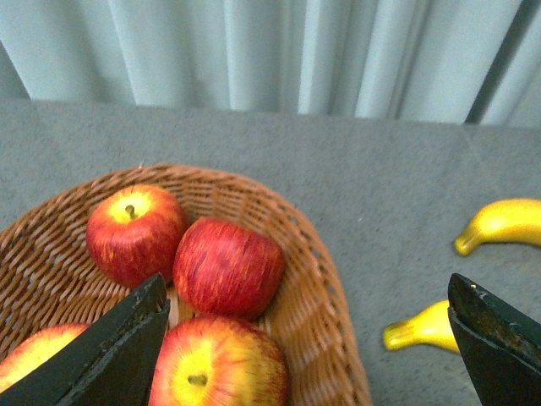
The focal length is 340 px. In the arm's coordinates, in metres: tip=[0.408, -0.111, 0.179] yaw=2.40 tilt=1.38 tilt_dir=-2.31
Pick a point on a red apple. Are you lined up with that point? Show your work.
Red apple: at (228, 266)
Spot straight below the gripper: (281, 390)
Error right in the picture: about -0.030 m
Error up in the picture: about 0.061 m
Picture right, in the arm's axes = (cos(yaw), sin(yaw)) = (cos(2.40), sin(2.40)) = (-0.737, 0.675)
Picture up, in the arm's axes = (-sin(yaw), cos(yaw)) = (-0.675, -0.737)
Move = error right * picture right + error up * picture up = -0.030 * (-0.737, 0.675) + 0.061 * (-0.675, -0.737) = (-0.019, -0.065) m
New position = tip + move = (0.408, -0.111) + (-0.019, -0.065) = (0.389, -0.176) m
Length of the move = sqrt((-0.019)^2 + (-0.065)^2) = 0.068 m
Lined up (within 0.02 m)? 0.068 >= 0.02, so no
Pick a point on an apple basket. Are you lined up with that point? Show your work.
Apple basket: at (51, 282)
Spot straight below the gripper: (281, 390)
Error right in the picture: about -0.165 m
Error up in the picture: about 0.086 m
Picture right, in the arm's axes = (cos(yaw), sin(yaw)) = (cos(2.40), sin(2.40)) = (-0.737, 0.675)
Picture up, in the arm's axes = (-sin(yaw), cos(yaw)) = (-0.675, -0.737)
Move = error right * picture right + error up * picture up = -0.165 * (-0.737, 0.675) + 0.086 * (-0.675, -0.737) = (0.064, -0.175) m
New position = tip + move = (0.408, -0.111) + (0.064, -0.175) = (0.472, -0.286) m
Length of the move = sqrt(0.064^2 + (-0.175)^2) = 0.186 m
Lined up (within 0.02 m)? 0.186 >= 0.02, so no
